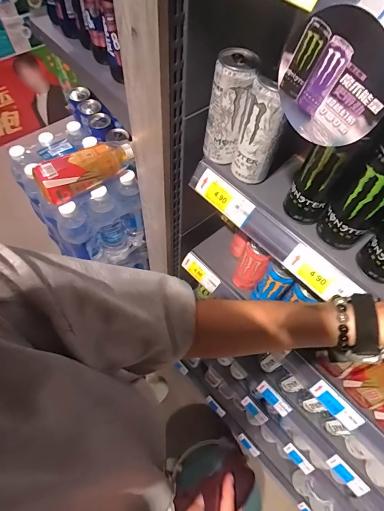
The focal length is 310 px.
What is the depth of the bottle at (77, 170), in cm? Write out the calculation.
Edges: (39, 188), (134, 155)
Real size ≈ 20.0 cm
Apparent size = √((134 - 39)² + (188 - 155)²) = 101 px
Distance = focal length × real size / apparent size = 310 × 20.0 / 101 = 61.4 cm
